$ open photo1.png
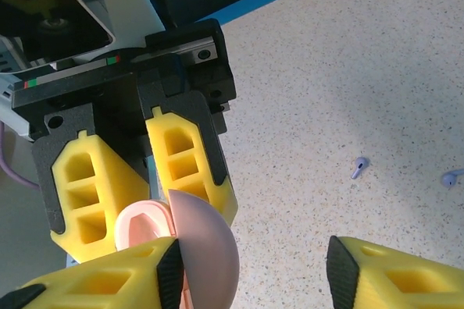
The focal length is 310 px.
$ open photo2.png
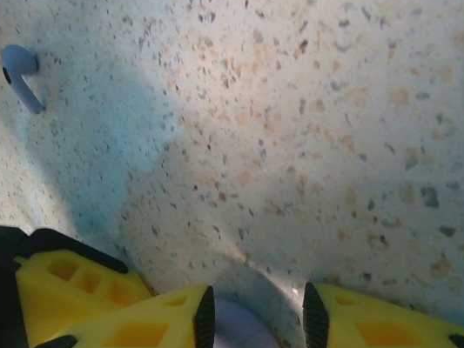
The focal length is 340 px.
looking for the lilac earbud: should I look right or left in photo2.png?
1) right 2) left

2

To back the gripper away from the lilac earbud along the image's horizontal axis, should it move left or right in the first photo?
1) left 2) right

1

